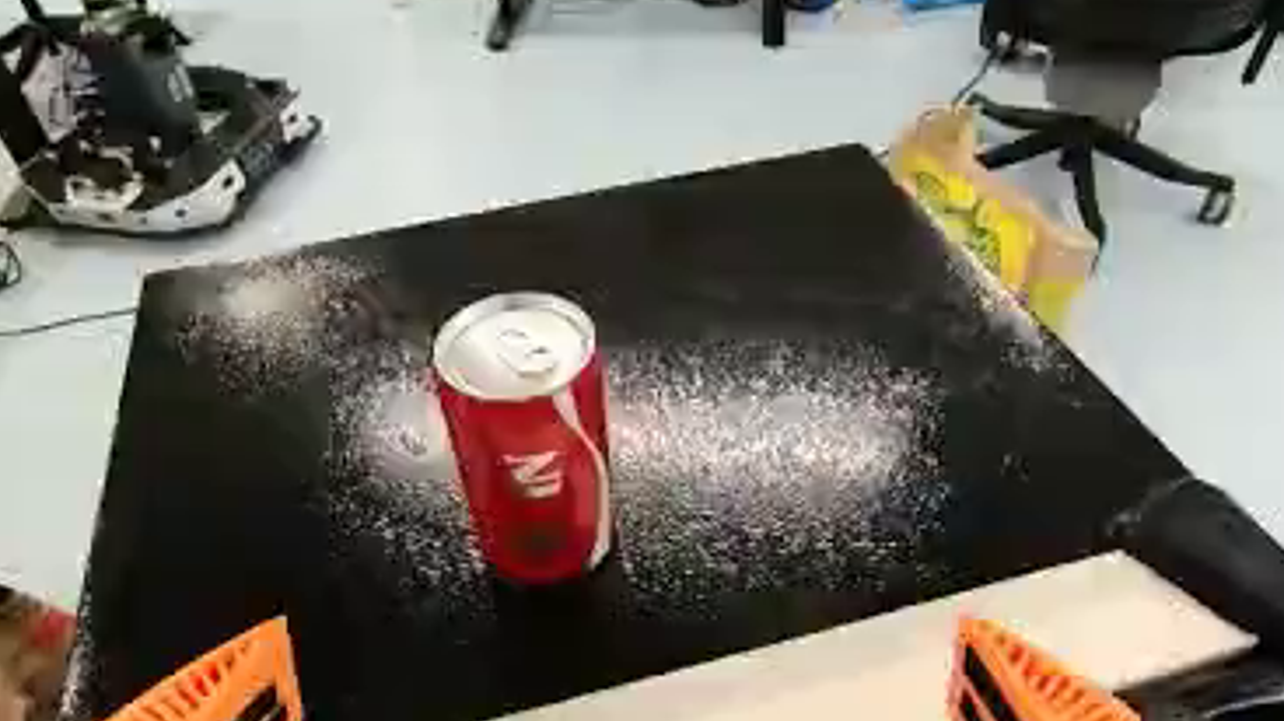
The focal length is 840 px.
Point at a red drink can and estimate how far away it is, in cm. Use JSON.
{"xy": [516, 355], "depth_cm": 27.4}
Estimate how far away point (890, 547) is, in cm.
33.7
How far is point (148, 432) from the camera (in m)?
0.40
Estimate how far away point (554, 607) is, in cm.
32.6
